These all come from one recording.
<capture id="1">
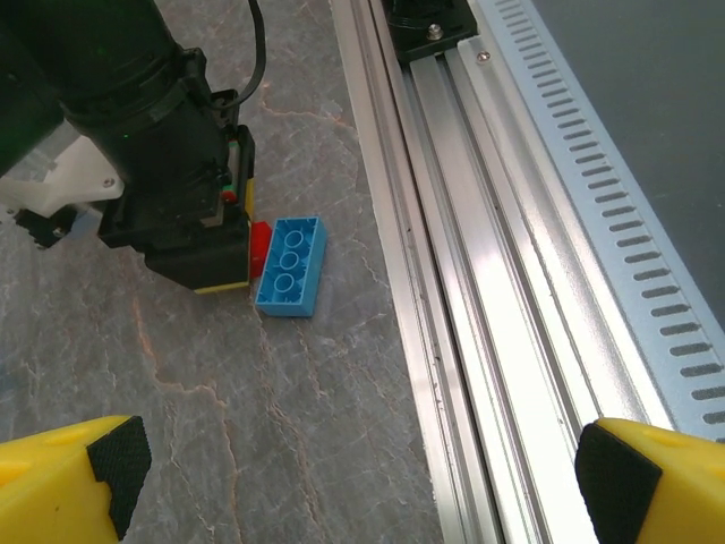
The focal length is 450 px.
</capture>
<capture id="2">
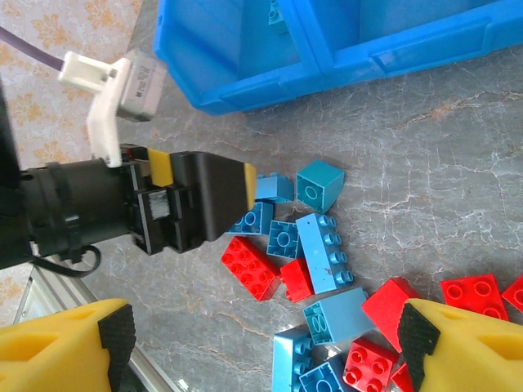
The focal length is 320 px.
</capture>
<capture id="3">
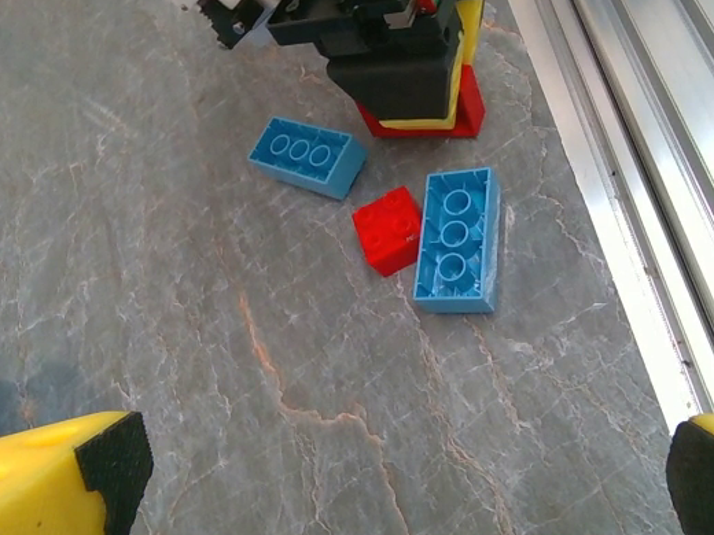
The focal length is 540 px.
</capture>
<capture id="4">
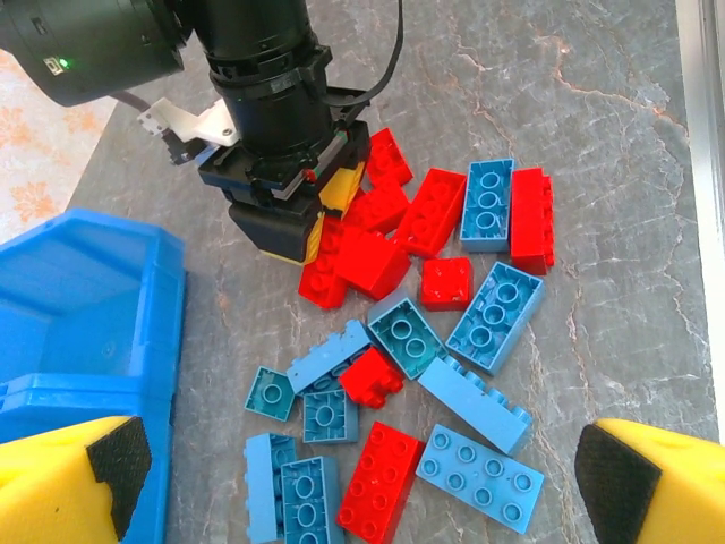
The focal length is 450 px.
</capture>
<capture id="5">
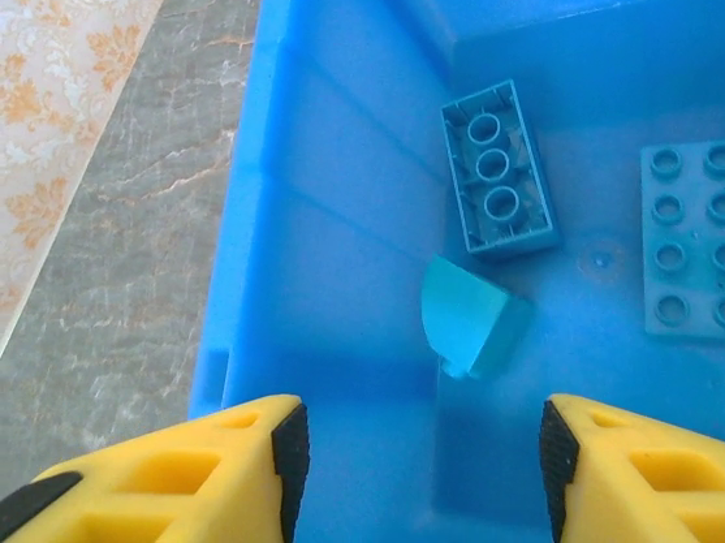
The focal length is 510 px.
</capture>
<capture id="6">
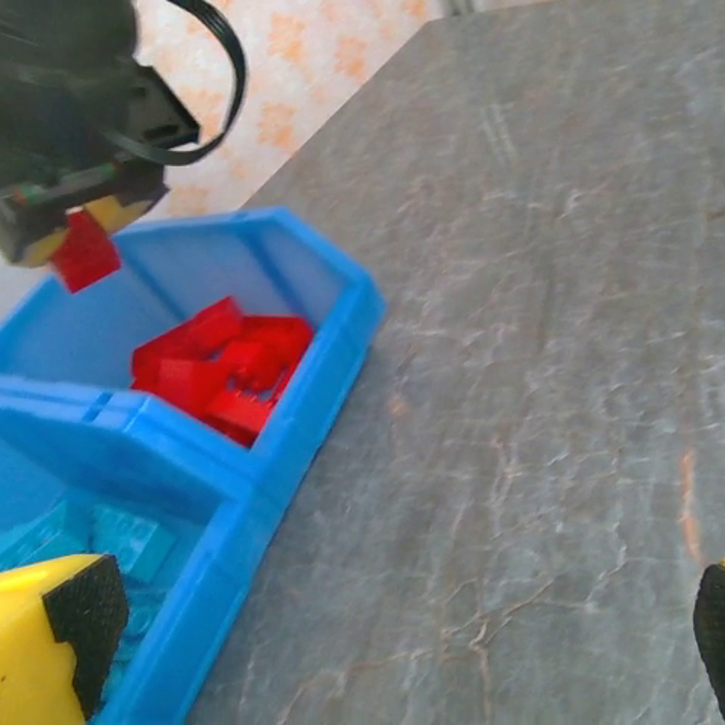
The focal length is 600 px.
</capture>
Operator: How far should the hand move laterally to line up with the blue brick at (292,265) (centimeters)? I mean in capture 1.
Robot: left: 4.7
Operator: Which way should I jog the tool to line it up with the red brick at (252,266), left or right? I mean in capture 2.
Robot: left
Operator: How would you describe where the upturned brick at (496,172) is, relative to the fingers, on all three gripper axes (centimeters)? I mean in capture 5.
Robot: right: 2.9, up: 0.4 and forward: 11.9
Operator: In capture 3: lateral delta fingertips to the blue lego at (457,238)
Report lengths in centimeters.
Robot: right: 2.2
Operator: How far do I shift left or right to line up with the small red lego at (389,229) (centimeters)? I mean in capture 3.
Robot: left: 1.0
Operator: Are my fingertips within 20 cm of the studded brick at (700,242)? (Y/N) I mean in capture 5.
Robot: Y
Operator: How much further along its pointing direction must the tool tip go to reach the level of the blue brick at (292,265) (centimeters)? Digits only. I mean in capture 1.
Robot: 19.7
